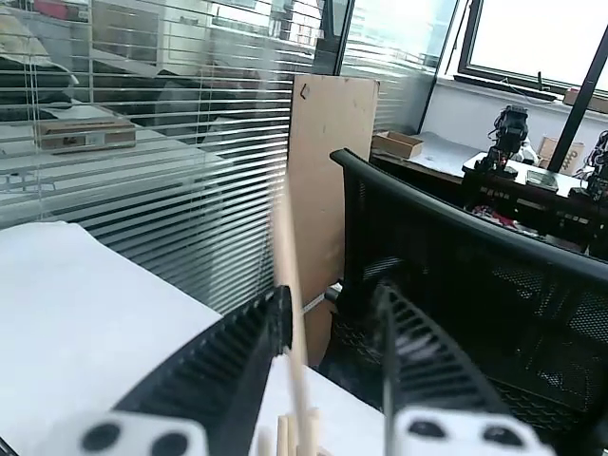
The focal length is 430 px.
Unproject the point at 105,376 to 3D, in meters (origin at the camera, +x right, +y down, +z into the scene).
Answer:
(-0.195, 0.141, 0.408)

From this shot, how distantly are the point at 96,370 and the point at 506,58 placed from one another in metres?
2.12

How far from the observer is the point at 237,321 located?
4.33 inches

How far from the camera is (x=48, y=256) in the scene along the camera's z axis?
55.9cm

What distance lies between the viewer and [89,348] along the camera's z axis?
435 millimetres

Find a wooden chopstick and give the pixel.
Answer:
(287, 267)

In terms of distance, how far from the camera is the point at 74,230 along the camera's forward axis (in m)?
0.62

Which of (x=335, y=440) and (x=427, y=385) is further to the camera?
(x=335, y=440)

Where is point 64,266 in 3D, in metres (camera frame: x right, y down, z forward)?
(-0.314, 0.048, 0.546)

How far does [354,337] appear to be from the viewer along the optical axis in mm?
741

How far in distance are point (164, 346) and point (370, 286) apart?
0.35 m

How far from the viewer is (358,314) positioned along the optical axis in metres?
0.73

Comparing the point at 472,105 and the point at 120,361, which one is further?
the point at 472,105

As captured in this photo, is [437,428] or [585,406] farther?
[585,406]

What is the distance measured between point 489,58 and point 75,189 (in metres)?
1.92

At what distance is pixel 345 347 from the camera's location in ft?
2.46

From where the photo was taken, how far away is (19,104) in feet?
1.95

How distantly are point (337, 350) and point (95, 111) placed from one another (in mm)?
568
